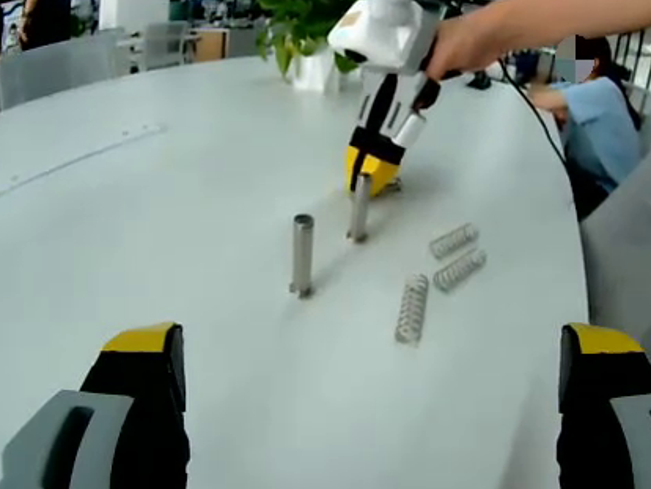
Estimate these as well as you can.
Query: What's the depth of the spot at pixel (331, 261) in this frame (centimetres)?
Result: About 25.7 centimetres.
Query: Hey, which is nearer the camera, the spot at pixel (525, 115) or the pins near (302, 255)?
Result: The pins near (302, 255) is closer.
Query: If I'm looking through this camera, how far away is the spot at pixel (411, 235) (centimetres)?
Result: It's roughly 29.2 centimetres from the lens.
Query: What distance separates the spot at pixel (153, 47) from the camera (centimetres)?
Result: Depth: 233.5 centimetres.
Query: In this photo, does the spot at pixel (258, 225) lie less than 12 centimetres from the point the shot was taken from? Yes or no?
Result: no
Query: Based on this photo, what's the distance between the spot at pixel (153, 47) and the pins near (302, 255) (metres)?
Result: Straight line: 3.162 metres.
